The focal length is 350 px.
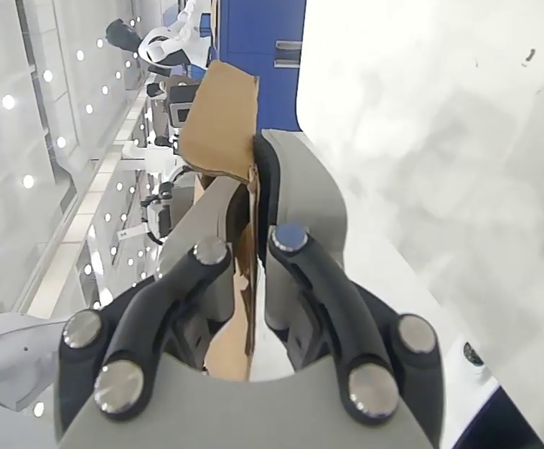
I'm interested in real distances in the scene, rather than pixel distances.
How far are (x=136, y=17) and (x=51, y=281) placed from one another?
18.371 ft

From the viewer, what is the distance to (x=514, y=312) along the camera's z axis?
250 millimetres

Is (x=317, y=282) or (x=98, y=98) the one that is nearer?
(x=317, y=282)

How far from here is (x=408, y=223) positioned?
0.352 metres

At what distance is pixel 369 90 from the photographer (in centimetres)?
39.2

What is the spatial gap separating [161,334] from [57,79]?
6879 millimetres

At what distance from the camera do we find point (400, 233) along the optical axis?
36.5cm

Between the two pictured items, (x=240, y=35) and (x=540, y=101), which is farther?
(x=240, y=35)

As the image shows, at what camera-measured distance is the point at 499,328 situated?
0.263m

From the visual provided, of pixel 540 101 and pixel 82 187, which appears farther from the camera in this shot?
pixel 82 187

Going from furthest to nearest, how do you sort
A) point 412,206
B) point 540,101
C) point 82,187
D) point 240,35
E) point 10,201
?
point 82,187 → point 10,201 → point 240,35 → point 412,206 → point 540,101

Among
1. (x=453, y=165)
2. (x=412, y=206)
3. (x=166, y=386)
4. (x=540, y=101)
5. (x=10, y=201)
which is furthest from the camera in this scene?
(x=10, y=201)

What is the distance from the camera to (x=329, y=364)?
0.072m

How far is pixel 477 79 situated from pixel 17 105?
6.076 m

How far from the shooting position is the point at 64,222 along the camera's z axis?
5772mm

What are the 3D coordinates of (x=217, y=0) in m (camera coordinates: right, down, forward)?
(-0.174, -0.779, 1.074)

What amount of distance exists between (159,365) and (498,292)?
0.261 m

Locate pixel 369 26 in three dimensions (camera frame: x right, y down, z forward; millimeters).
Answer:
(122, -234, 383)

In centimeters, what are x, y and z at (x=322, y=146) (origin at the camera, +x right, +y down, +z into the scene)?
(8.7, -12.2, 53.9)

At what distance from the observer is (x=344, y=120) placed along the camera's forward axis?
459 mm

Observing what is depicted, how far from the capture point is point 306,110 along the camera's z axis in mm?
600

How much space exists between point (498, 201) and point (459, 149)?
51 millimetres

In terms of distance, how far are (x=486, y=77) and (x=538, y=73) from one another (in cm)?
4.0
